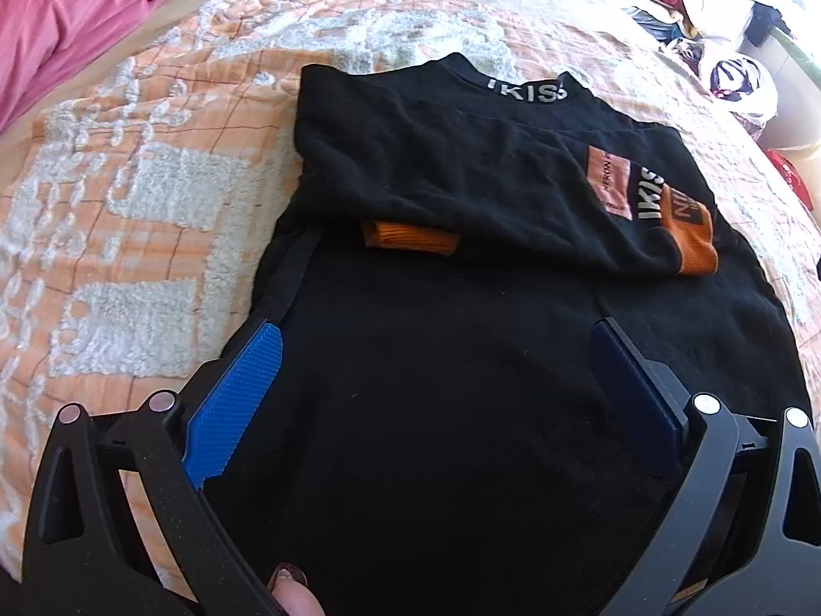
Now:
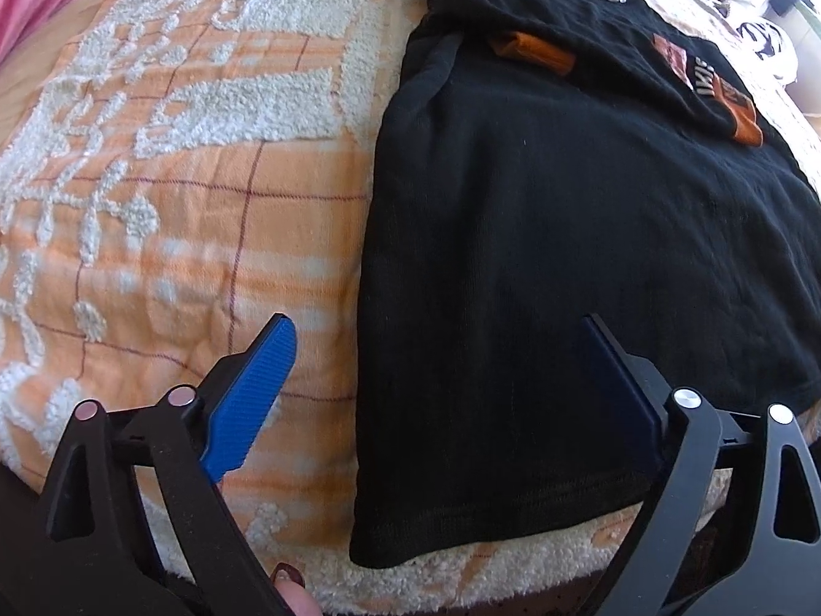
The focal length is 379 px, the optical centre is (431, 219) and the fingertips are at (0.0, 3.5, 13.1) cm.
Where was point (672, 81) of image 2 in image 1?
[597, 226]
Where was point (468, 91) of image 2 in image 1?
[306, 325]
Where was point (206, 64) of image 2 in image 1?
[98, 261]
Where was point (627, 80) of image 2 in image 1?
[525, 253]
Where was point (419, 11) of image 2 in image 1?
[294, 179]
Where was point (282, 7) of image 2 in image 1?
[164, 184]
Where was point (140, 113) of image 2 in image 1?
[54, 308]
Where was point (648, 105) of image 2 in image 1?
[556, 275]
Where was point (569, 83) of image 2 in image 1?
[450, 269]
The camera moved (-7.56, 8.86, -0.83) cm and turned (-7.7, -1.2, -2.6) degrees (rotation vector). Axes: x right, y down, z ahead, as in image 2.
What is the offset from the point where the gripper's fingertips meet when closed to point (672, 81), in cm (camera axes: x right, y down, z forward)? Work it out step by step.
In image 1: (597, 226)
Lens distortion: too large to triangulate
Depth by eye: about 24.4 cm
Right of the camera: about 19.2 cm
Down from the camera: about -11.0 cm
Offset = (right, down, depth) - fingertips = (19.2, -11.0, 24.4) - (0.0, 3.5, 13.1) = (19.2, -14.5, 11.3) cm
Would the fingertips close on that exact spot? no
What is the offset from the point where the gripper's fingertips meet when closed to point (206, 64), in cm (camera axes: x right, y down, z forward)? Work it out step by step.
In image 1: (98, 261)
Lens distortion: too large to triangulate
Depth by eye: about 18.8 cm
Right of the camera: about -13.8 cm
Down from the camera: about -9.5 cm
Offset = (right, down, depth) - fingertips = (-13.8, -9.5, 18.8) - (0.0, 3.5, 13.1) = (-13.8, -13.0, 5.7) cm
Would the fingertips close on that exact spot? no
